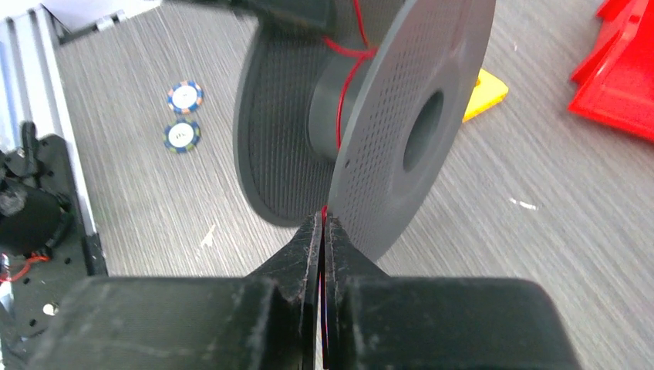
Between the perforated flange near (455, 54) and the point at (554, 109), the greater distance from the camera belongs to the point at (554, 109).
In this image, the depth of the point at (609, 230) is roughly 0.286 m.
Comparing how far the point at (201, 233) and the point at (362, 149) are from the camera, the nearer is the point at (362, 149).
